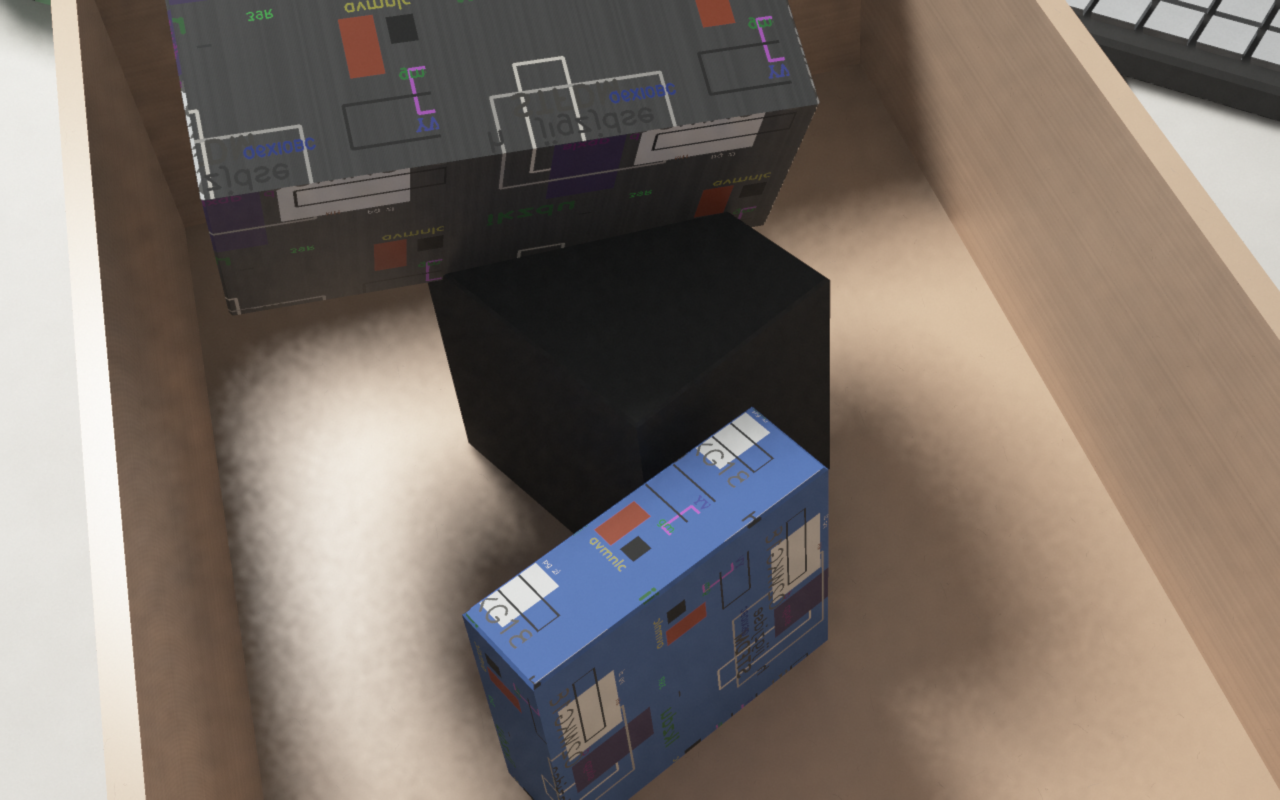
Prompt: How far is the box seen at (633, 356) from me, looking through this camera? Report lengths in mm.
Response: Around 425 mm.

Prompt: Of the surface at (1047, 506) and the surface at (349, 33), which lies nearer to the camera?
Response: The surface at (349, 33).

Prompt: Need depth of the surface at (514, 420) from the camera. Report lengths in mm.
Response: Around 473 mm.

Prompt: The surface at (670, 301) — depth? Report lengths in mm.
Response: Around 436 mm.

Prompt: From the camera's point of view, is the surface at (408, 687) more than 200 mm away? Return a boolean.
Response: True

Prompt: If I'm looking through this camera, how far away is the surface at (801, 182)? Report lengths in mm.
Response: Around 578 mm.

Prompt: does the camera sit more than 1000 mm from the surface at (933, 13)
Return a boolean.
Response: False

Prompt: What is the true 3D distance from the surface at (1047, 506) to the surface at (408, 687)? Report lengths in mm.
Response: Around 186 mm.

